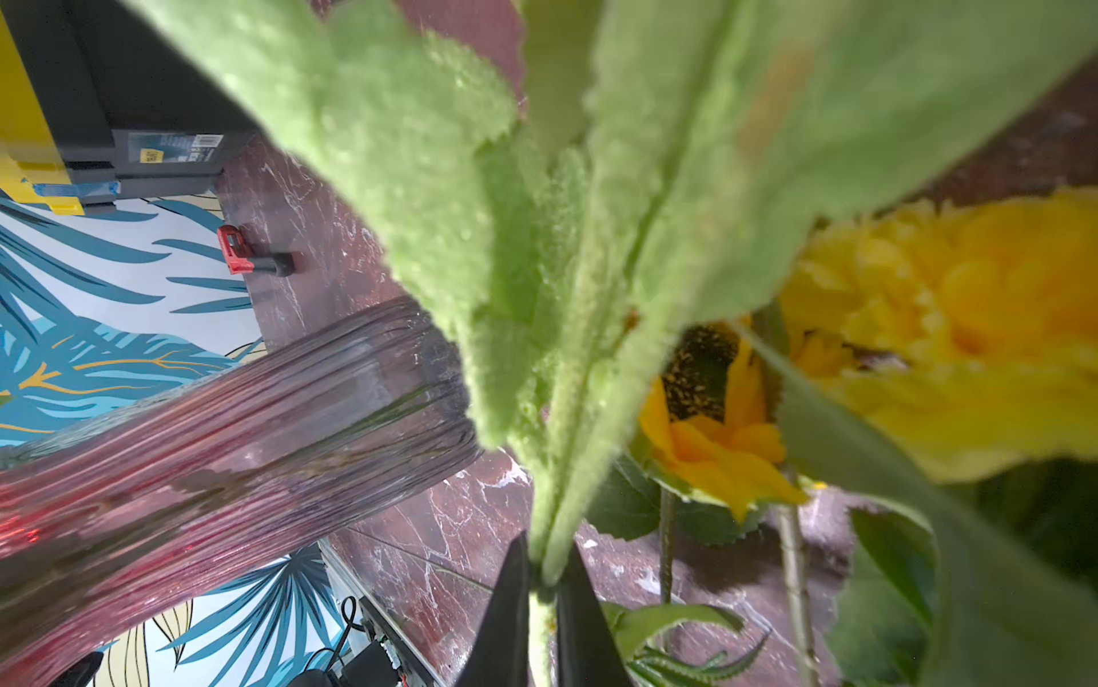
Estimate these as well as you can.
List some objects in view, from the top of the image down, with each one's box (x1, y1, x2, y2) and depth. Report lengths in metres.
- red and black clamp: [217, 224, 295, 277]; 0.489 m
- pink glass vase: [0, 297, 479, 686]; 0.125 m

